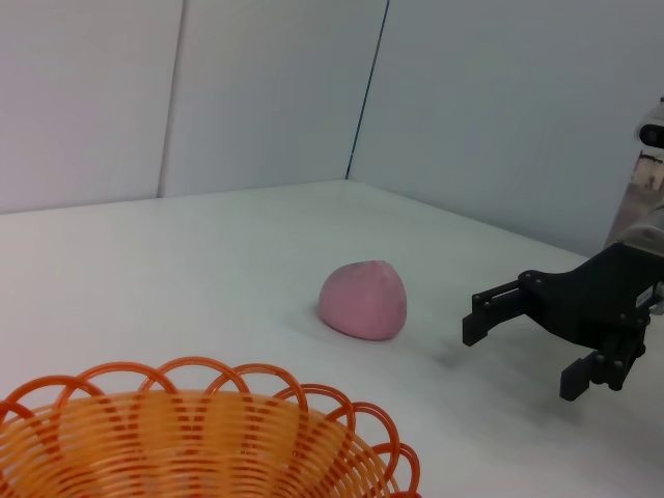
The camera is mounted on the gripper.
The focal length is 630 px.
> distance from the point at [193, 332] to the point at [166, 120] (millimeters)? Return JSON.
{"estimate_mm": 290}
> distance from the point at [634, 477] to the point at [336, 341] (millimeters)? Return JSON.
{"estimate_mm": 186}
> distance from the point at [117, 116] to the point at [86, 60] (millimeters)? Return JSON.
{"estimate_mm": 58}
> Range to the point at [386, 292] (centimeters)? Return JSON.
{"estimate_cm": 42.7}
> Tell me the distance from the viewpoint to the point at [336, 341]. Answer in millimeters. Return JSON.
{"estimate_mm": 419}
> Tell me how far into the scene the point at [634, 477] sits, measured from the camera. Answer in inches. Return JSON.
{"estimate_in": 13.4}
